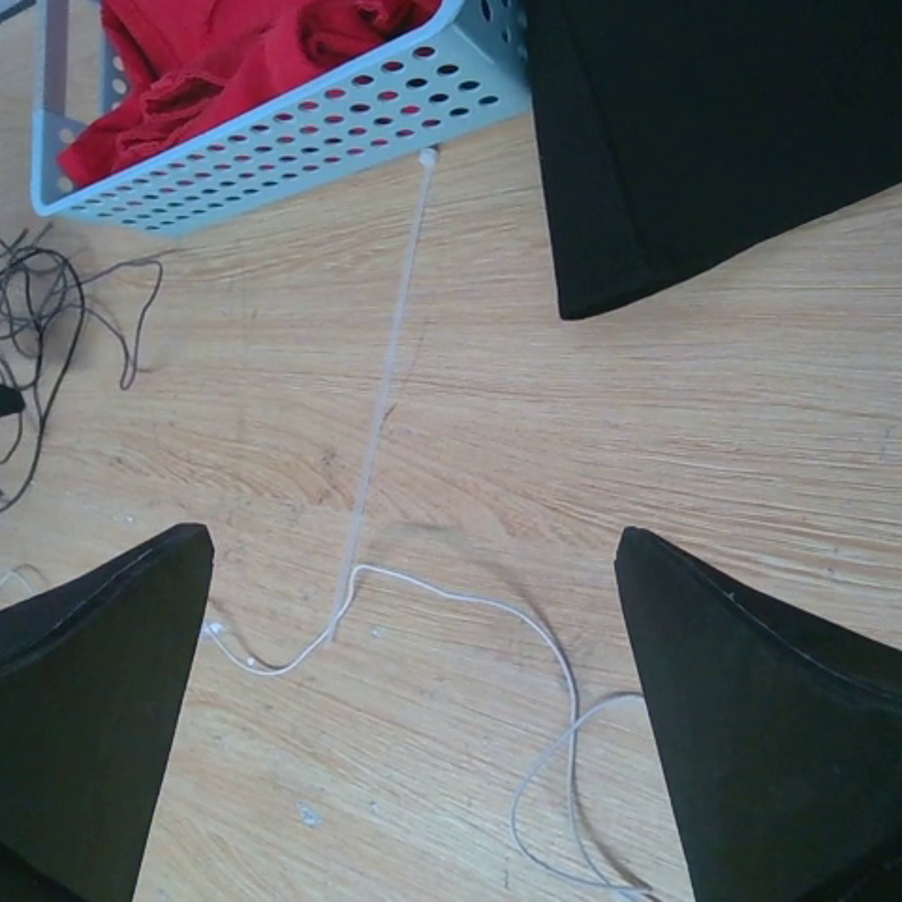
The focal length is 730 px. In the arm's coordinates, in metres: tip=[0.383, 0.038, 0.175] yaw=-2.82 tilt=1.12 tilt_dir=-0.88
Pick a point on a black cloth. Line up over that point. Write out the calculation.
Black cloth: pixel (703, 126)
Where the gripper would land: (652, 533)
Gap right in the image ~ 0.035 m
Gap up in the image ~ 0.139 m
Image right, in the arm's axes = (cos(yaw), sin(yaw)) = (cos(-2.82), sin(-2.82)) = (-0.949, -0.316)
Image up, in the arm's axes = (-sin(yaw), cos(yaw)) = (0.316, -0.949)
Move = gap right * image right + gap up * image up = 0.035 * (-0.949, -0.316) + 0.139 * (0.316, -0.949) = (0.011, -0.143) m
New position = tip + move = (0.383, 0.038) + (0.011, -0.143) = (0.394, -0.105) m
Length of the move = sqrt(0.011**2 + (-0.143)**2) = 0.143 m
Lined up before moving (within 0.02 m)? 0.143 >= 0.02, so no
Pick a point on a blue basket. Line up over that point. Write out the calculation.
Blue basket: pixel (444, 79)
Where the gripper would land: (652, 533)
Gap right in the image ~ -0.056 m
Gap up in the image ~ 0.177 m
Image right, in the arm's axes = (cos(yaw), sin(yaw)) = (cos(-2.82), sin(-2.82)) = (-0.949, -0.316)
Image up, in the arm's axes = (-sin(yaw), cos(yaw)) = (0.316, -0.949)
Move = gap right * image right + gap up * image up = -0.056 * (-0.949, -0.316) + 0.177 * (0.316, -0.949) = (0.109, -0.150) m
New position = tip + move = (0.383, 0.038) + (0.109, -0.150) = (0.492, -0.112) m
Length of the move = sqrt(0.109**2 + (-0.150)**2) = 0.185 m
Lined up before moving (within 0.02 m)? 0.185 >= 0.02, so no
